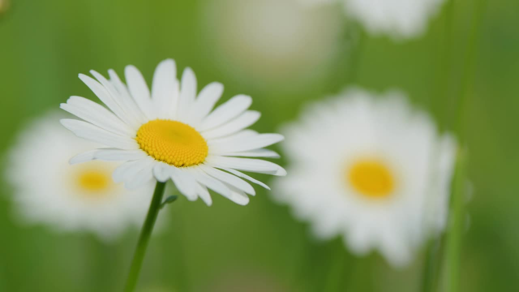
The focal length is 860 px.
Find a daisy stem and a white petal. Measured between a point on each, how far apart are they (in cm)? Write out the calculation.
Daisy stem: at (144, 237), depth ≈ 15.9 cm
White petal: at (246, 165), depth ≈ 17.5 cm
Difference across the image ≈ 2.3 cm
Depth difference = 17.5 - 15.9 = 1.6 cm
Distance = √(difference across the image² + depth difference²) = √(2.3² + 1.6²) = 2.8 cm
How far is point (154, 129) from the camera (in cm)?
18.2
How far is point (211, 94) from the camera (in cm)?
20.3
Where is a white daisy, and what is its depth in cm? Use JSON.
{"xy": [172, 133], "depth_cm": 18.2}
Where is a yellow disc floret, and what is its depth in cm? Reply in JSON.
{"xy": [172, 142], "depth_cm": 17.8}
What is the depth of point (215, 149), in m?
0.190
